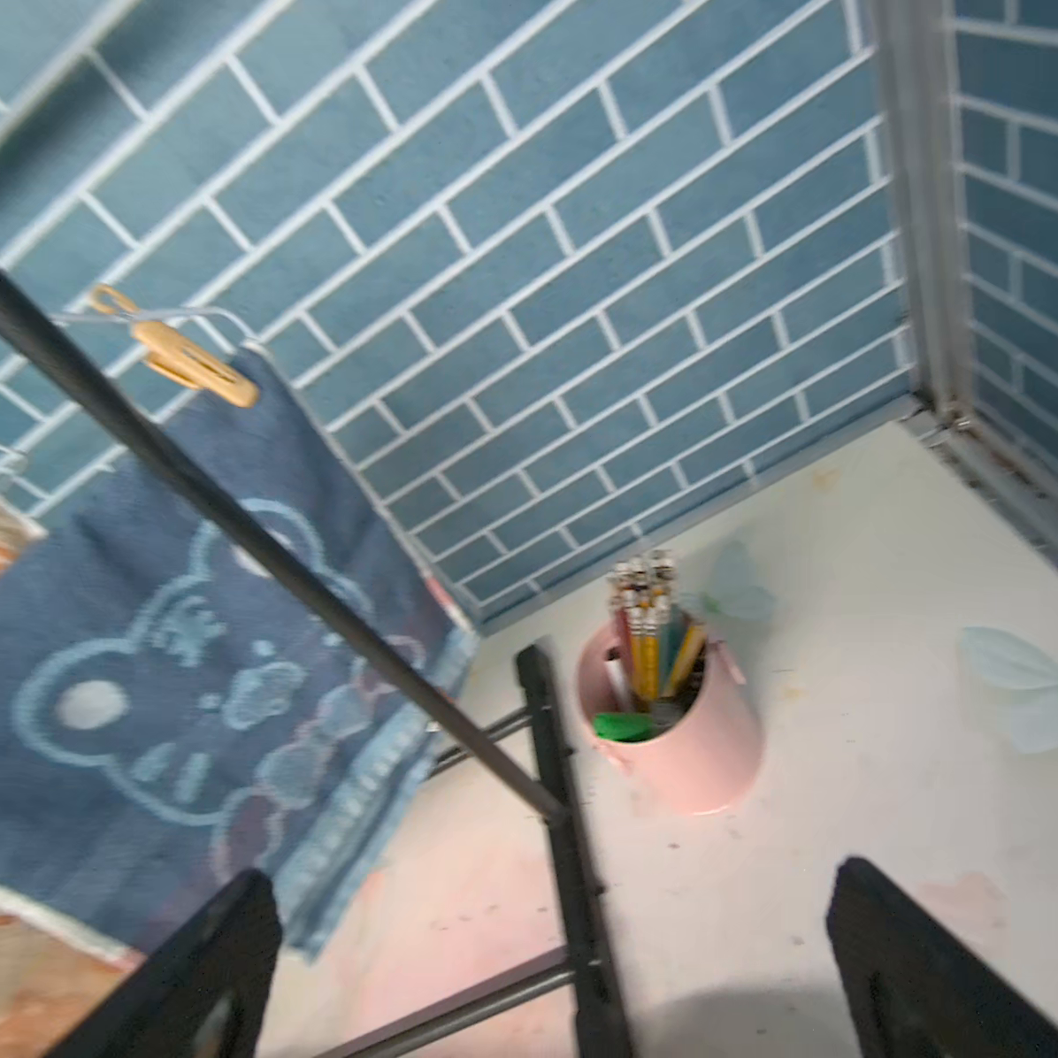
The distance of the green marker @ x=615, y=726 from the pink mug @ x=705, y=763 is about 62 millimeters.
